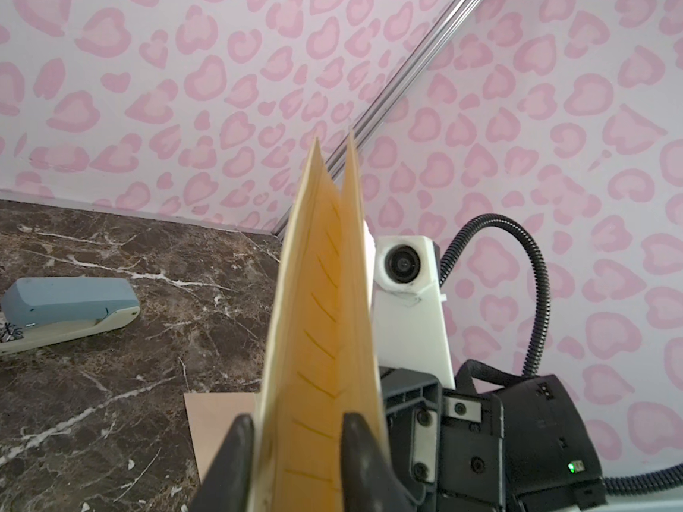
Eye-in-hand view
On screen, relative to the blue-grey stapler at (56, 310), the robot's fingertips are lower.
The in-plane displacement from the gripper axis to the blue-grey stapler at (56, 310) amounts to 0.232 meters left and 0.173 meters down.
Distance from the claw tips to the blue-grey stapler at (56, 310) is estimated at 0.382 meters.
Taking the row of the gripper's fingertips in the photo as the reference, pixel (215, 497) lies below it.
